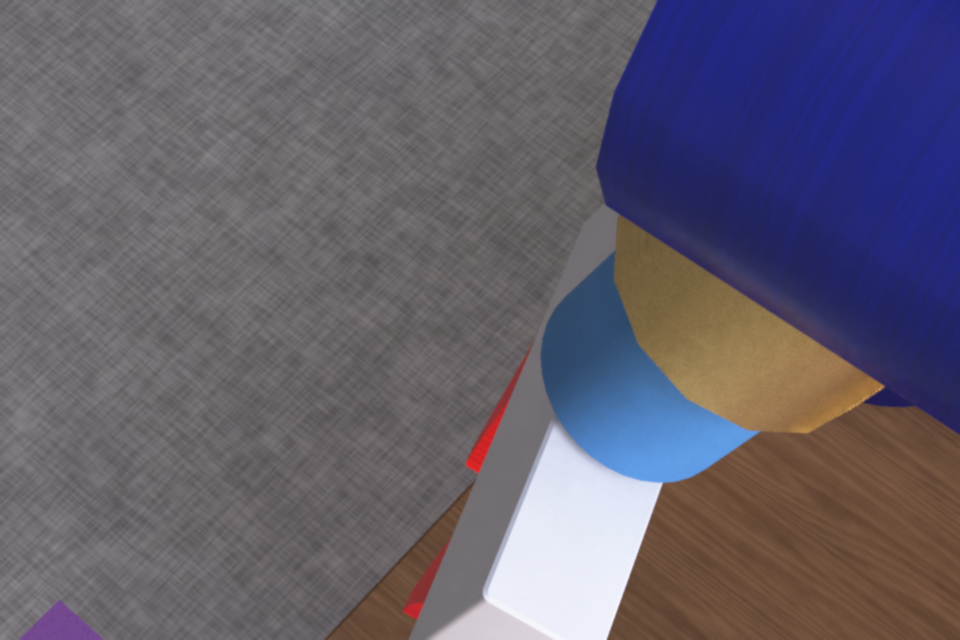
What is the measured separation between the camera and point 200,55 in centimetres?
213.1

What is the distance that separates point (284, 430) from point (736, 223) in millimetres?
1559

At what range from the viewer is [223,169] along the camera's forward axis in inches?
81.22

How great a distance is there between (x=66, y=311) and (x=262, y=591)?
355 mm

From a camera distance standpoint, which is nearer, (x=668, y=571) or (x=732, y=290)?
(x=732, y=290)

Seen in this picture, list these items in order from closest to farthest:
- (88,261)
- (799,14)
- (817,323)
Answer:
(799,14) < (817,323) < (88,261)

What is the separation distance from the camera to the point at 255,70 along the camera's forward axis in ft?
6.956

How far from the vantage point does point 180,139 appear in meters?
2.081

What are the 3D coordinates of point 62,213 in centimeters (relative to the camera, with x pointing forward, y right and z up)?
(204.2, -41.5, 10.6)

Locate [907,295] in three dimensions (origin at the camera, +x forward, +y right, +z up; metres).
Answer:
(0.369, 0.077, 0.004)

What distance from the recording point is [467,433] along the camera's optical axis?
1.917m

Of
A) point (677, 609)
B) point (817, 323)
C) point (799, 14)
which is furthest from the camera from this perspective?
point (677, 609)

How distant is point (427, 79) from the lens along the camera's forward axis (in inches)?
83.08

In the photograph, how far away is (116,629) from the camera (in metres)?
1.832

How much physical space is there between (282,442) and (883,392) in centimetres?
103.2

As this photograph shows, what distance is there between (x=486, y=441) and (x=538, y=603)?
0.134 meters

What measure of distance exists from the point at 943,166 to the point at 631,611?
0.592 m

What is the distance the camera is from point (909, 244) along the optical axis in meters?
0.364

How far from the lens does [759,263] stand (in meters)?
0.388

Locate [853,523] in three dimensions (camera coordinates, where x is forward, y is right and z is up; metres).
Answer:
(0.947, 0.172, -0.094)

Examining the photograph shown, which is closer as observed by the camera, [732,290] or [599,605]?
[732,290]

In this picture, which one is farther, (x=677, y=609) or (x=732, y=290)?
(x=677, y=609)

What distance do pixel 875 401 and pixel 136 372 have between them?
1.113 m
